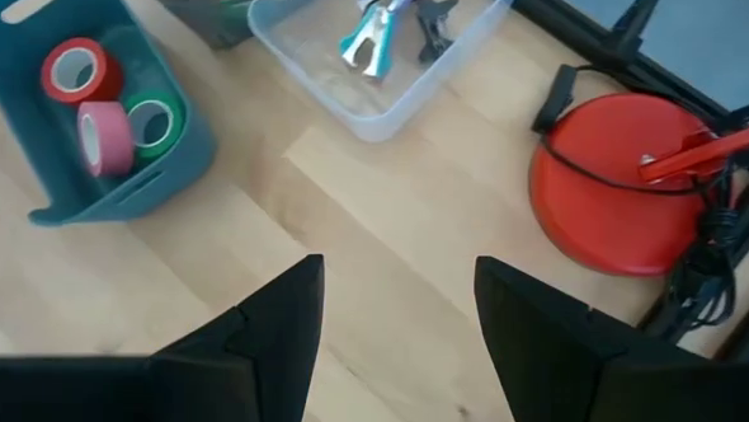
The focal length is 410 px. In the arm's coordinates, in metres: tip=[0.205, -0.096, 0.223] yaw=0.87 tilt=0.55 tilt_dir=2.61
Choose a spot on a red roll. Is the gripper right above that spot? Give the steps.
Red roll: pixel (83, 78)
Where the gripper would land: (406, 279)
Gap right in the image ~ -0.298 m
Gap up in the image ~ 0.181 m
Image right, in the arm's axes = (cos(yaw), sin(yaw)) = (cos(0.87), sin(0.87)) = (0.645, 0.764)
Image up, in the arm's axes = (-sin(yaw), cos(yaw)) = (-0.764, 0.645)
Move = gap right * image right + gap up * image up = -0.298 * (0.645, 0.764) + 0.181 * (-0.764, 0.645) = (-0.330, -0.111) m
New position = tip + move = (0.205, -0.096) + (-0.330, -0.111) = (-0.125, -0.207) m
Length of the move = sqrt((-0.330)**2 + (-0.111)**2) = 0.348 m
Lined up (within 0.02 m)? 0.348 >= 0.02, so no
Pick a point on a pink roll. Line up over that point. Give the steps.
Pink roll: pixel (106, 134)
Where the gripper would land: (406, 279)
Gap right in the image ~ -0.240 m
Gap up in the image ~ 0.113 m
Image right, in the arm's axes = (cos(yaw), sin(yaw)) = (cos(0.87), sin(0.87)) = (0.645, 0.764)
Image up, in the arm's axes = (-sin(yaw), cos(yaw)) = (-0.764, 0.645)
Move = gap right * image right + gap up * image up = -0.240 * (0.645, 0.764) + 0.113 * (-0.764, 0.645) = (-0.241, -0.110) m
New position = tip + move = (0.205, -0.096) + (-0.241, -0.110) = (-0.036, -0.206) m
Length of the move = sqrt((-0.241)**2 + (-0.110)**2) = 0.265 m
Already lined up (within 0.02 m)? 0.265 >= 0.02, so no
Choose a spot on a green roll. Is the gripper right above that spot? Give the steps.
Green roll: pixel (154, 107)
Where the gripper would land: (406, 279)
Gap right in the image ~ -0.224 m
Gap up in the image ~ 0.150 m
Image right, in the arm's axes = (cos(yaw), sin(yaw)) = (cos(0.87), sin(0.87)) = (0.645, 0.764)
Image up, in the arm's axes = (-sin(yaw), cos(yaw)) = (-0.764, 0.645)
Move = gap right * image right + gap up * image up = -0.224 * (0.645, 0.764) + 0.150 * (-0.764, 0.645) = (-0.259, -0.074) m
New position = tip + move = (0.205, -0.096) + (-0.259, -0.074) = (-0.054, -0.170) m
Length of the move = sqrt((-0.259)**2 + (-0.074)**2) = 0.269 m
Lined up (within 0.02 m)? 0.269 >= 0.02, so no
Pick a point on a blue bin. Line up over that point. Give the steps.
Blue bin: pixel (6, 47)
Where the gripper would land: (406, 279)
Gap right in the image ~ -0.340 m
Gap up in the image ~ 0.192 m
Image right, in the arm's axes = (cos(yaw), sin(yaw)) = (cos(0.87), sin(0.87)) = (0.645, 0.764)
Image up, in the arm's axes = (-sin(yaw), cos(yaw)) = (-0.764, 0.645)
Move = gap right * image right + gap up * image up = -0.340 * (0.645, 0.764) + 0.192 * (-0.764, 0.645) = (-0.366, -0.136) m
New position = tip + move = (0.205, -0.096) + (-0.366, -0.136) = (-0.161, -0.232) m
Length of the move = sqrt((-0.366)**2 + (-0.136)**2) = 0.390 m
Already lined up (within 0.02 m)? 0.390 >= 0.02, so no
